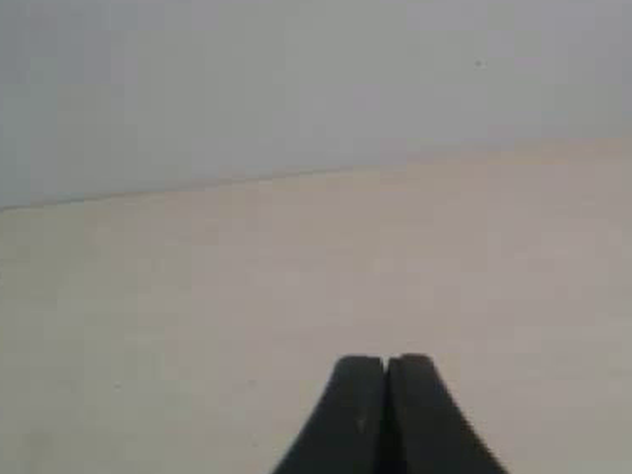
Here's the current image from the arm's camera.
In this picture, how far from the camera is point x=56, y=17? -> ~61.7 cm.
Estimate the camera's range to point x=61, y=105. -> ~65.6 cm.
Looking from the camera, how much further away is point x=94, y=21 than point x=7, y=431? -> ~16.2 cm.
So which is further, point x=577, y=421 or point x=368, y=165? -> Point x=368, y=165.
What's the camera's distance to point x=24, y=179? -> ~69.3 cm.
